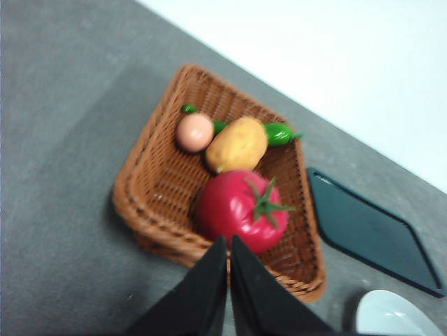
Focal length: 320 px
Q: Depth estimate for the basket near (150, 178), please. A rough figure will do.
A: about 12 inches
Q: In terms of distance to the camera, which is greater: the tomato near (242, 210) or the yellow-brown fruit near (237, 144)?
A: the yellow-brown fruit
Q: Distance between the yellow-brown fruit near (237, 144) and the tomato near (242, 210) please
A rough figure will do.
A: about 4 inches
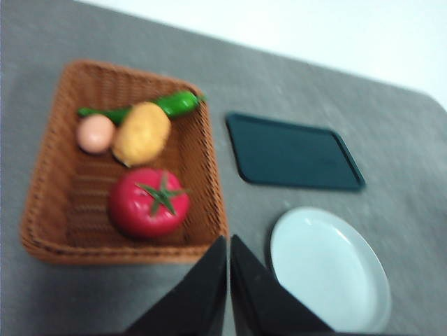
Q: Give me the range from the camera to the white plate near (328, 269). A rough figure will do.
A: about 18 inches
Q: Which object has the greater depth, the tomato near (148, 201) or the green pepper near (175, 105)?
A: the green pepper
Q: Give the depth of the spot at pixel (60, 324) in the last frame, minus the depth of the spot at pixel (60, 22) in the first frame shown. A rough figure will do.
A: -6 inches
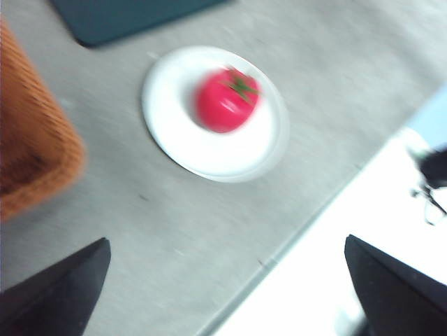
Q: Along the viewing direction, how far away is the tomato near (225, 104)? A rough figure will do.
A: about 14 inches
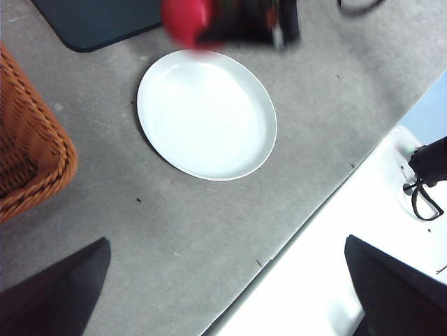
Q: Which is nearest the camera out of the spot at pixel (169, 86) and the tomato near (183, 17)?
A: the tomato near (183, 17)
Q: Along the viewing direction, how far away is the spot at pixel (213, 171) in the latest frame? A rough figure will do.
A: about 16 inches
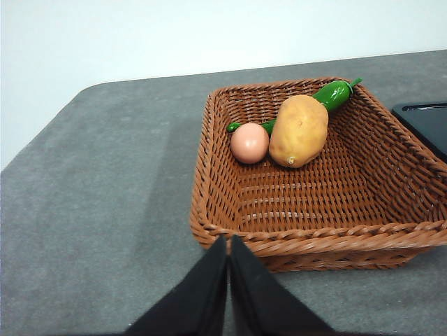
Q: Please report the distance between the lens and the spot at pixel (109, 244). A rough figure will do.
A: about 11 inches
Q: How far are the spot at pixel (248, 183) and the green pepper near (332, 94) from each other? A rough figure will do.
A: about 6 inches
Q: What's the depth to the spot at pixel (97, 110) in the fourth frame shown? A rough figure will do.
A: about 15 inches
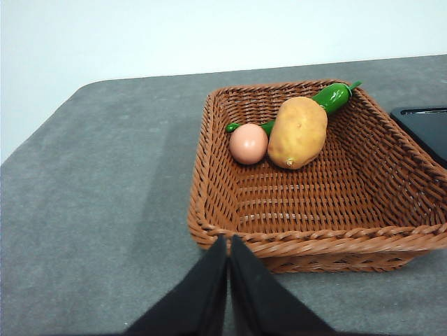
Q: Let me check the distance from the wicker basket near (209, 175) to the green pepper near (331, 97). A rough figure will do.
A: about 8 inches
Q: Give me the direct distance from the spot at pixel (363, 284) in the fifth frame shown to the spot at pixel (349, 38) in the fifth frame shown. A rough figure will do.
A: about 24 inches
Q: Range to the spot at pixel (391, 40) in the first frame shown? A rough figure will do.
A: about 27 inches
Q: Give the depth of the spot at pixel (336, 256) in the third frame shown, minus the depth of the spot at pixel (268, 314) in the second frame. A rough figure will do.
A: 14 inches
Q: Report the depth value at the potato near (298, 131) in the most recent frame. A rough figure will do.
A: about 12 inches
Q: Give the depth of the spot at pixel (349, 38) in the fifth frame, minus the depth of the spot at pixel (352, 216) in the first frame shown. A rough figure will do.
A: 7 inches
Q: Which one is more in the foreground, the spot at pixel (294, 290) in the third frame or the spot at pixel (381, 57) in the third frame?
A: the spot at pixel (294, 290) in the third frame
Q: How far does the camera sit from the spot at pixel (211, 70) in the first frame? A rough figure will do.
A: about 25 inches
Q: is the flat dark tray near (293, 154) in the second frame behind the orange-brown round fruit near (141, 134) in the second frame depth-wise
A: yes
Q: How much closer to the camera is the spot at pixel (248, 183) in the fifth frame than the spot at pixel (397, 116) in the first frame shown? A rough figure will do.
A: 19 inches
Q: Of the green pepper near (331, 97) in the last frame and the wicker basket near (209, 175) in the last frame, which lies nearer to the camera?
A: the wicker basket
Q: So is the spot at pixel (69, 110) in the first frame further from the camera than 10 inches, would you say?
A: yes
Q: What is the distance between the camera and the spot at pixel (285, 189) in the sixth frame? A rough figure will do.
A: about 13 inches
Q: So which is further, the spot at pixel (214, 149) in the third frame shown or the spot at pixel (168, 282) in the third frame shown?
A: the spot at pixel (214, 149) in the third frame shown
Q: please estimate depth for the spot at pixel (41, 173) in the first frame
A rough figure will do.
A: about 11 inches
